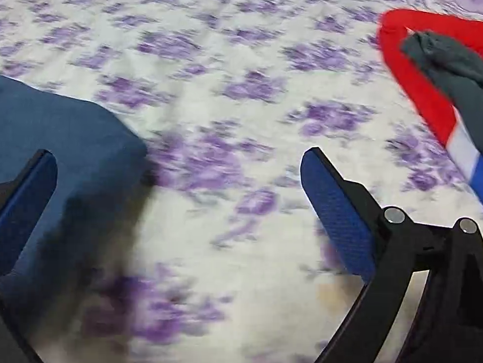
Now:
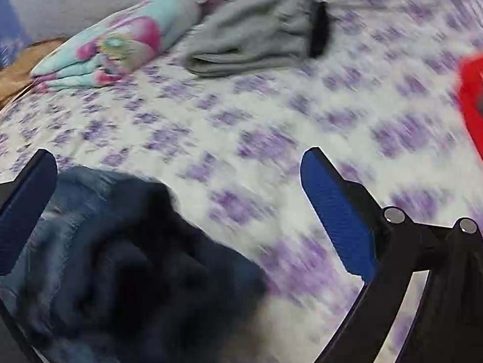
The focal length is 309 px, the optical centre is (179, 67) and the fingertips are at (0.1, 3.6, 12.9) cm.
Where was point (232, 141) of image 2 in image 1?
[132, 38]
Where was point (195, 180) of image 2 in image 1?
[87, 67]
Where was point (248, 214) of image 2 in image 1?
[138, 98]
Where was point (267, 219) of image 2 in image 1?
[161, 106]
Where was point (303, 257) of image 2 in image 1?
[201, 148]
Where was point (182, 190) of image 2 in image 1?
[72, 75]
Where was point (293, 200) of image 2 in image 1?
[191, 93]
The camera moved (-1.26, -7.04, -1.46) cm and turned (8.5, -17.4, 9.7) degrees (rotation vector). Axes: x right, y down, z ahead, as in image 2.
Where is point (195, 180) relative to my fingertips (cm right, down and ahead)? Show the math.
Match in image 1: (87, 67)
Lens distortion: too large to triangulate
Estimated depth ≈ 31.8 cm
Right of the camera ≈ 1.7 cm
Down from the camera ≈ 12.2 cm
Offset = (right, down, depth) - fingertips = (1.7, 12.2, 31.8) - (0.1, 3.6, 12.9) = (1.6, 8.6, 18.9) cm
Is that point where the fingertips would close? no
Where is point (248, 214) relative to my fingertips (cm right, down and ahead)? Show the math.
Match in image 1: (138, 98)
Lens distortion: too large to triangulate
Estimated depth ≈ 24.8 cm
Right of the camera ≈ 6.1 cm
Down from the camera ≈ 13.0 cm
Offset = (right, down, depth) - fingertips = (6.1, 13.0, 24.8) - (0.1, 3.6, 12.9) = (6.0, 9.4, 11.9) cm
Is that point where the fingertips would close? no
